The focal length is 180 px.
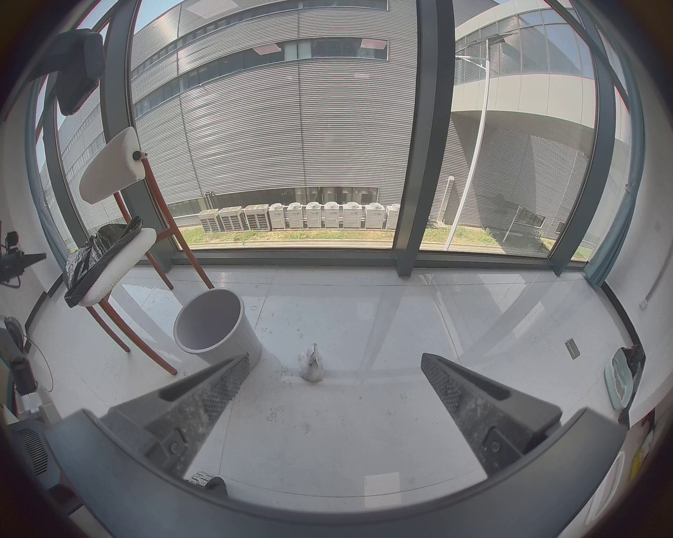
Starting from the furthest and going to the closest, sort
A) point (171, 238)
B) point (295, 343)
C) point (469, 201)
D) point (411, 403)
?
point (171, 238) > point (469, 201) > point (295, 343) > point (411, 403)

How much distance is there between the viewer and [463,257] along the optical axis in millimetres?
962

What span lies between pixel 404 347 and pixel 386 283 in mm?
333

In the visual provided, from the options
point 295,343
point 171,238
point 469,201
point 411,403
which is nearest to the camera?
point 411,403

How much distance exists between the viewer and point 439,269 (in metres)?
0.96

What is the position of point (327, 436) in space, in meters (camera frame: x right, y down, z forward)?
(-0.025, 0.472, 0.403)

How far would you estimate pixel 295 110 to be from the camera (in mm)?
580

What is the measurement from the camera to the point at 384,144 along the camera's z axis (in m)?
0.66

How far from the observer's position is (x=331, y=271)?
0.94m

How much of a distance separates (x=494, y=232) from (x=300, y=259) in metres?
1.18

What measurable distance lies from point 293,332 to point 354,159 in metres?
0.76

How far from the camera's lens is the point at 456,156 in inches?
26.06

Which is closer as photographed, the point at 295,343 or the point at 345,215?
the point at 295,343

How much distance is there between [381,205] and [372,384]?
2.514ft

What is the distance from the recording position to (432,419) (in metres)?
0.42

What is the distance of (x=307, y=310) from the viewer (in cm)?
75.0

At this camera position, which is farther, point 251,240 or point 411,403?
point 251,240

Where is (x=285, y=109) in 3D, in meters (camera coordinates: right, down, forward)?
(-0.206, -0.651, 0.572)

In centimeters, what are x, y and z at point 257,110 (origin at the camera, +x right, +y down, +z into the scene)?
(-32.4, -66.1, 56.4)

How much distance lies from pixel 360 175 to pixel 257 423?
1.01 metres

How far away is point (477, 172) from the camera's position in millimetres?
691

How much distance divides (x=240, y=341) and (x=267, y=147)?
30.37 inches

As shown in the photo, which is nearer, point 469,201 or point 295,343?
point 295,343
